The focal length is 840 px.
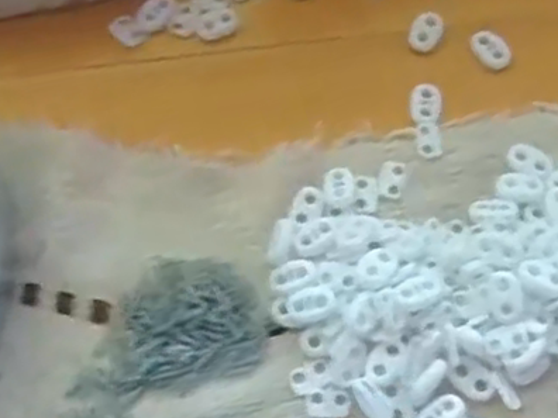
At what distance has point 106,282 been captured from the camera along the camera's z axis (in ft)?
1.305

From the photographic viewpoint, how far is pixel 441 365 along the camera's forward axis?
367 mm

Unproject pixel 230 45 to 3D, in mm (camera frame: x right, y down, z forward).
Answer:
(-25, -86, 440)

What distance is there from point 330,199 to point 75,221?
0.401 feet

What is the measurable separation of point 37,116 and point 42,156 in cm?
2.2

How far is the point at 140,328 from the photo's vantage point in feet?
1.256

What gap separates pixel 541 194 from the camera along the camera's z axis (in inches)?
15.16

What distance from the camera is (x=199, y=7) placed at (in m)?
0.441

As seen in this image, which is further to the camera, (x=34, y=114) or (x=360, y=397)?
(x=34, y=114)

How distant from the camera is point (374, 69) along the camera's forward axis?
44.5cm

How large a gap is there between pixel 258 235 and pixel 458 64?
5.73 inches

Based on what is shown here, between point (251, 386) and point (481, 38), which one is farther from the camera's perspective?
point (481, 38)

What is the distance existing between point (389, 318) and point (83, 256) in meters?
0.147

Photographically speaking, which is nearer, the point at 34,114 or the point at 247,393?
the point at 247,393

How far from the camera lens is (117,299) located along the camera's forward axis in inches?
15.43

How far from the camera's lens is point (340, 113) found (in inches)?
17.51

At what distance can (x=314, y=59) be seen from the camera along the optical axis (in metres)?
0.446

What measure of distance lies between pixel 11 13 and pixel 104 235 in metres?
0.133

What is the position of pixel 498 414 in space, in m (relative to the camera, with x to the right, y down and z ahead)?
(0.095, 0.089, 0.364)

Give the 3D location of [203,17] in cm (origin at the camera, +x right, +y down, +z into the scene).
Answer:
(-3.9, -9.9, 43.4)

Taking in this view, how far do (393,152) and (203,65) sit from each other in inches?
4.34
